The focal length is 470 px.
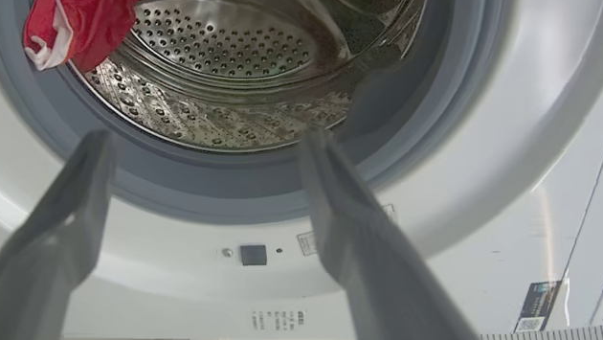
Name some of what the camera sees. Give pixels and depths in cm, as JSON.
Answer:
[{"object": "clothes", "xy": [80, 12], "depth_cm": 41.4}]

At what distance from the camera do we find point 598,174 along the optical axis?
366 millimetres

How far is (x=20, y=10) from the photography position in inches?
12.02

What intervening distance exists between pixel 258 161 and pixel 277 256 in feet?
0.27

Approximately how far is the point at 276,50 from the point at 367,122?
384 millimetres

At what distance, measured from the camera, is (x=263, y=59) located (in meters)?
0.75

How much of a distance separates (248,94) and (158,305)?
0.42 m

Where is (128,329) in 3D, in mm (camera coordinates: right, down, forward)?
(-166, 154, 452)

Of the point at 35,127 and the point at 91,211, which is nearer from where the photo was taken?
the point at 91,211

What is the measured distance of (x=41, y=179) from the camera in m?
0.37

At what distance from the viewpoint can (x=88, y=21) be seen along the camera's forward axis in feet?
1.41

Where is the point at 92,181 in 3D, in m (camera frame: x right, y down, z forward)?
(-0.041, 0.003, 0.089)

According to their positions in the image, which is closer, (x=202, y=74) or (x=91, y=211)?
(x=91, y=211)

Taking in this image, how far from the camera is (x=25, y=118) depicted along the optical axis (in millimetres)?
332

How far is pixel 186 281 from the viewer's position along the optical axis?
43.4cm

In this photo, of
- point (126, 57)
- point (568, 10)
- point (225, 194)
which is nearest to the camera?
point (568, 10)

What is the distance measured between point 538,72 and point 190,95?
51.3 centimetres

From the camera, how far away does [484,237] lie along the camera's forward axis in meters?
0.39
